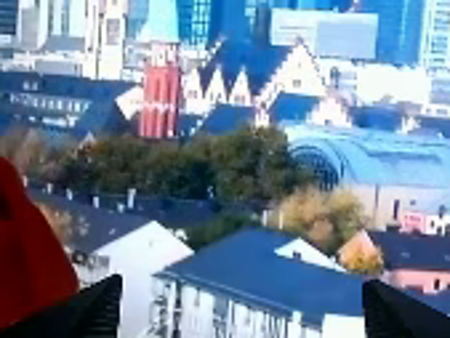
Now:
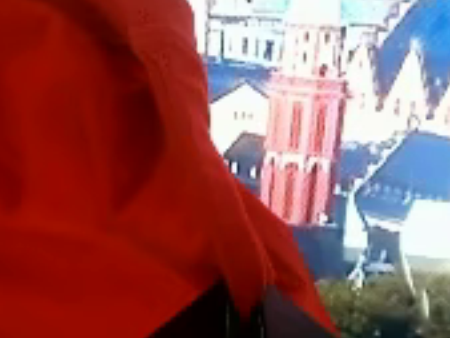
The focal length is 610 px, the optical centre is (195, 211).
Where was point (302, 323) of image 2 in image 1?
on the gripper
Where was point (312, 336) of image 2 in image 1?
on the gripper
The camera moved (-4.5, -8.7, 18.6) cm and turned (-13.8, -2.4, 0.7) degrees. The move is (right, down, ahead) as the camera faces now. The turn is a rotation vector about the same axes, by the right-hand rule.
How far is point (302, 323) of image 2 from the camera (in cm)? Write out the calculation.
In image 1: it moves with the camera, so can't triangulate
Estimated depth ~ 14.0 cm
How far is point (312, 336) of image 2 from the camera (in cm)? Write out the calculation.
In image 1: it moves with the camera, so can't triangulate
Estimated depth ~ 13.1 cm
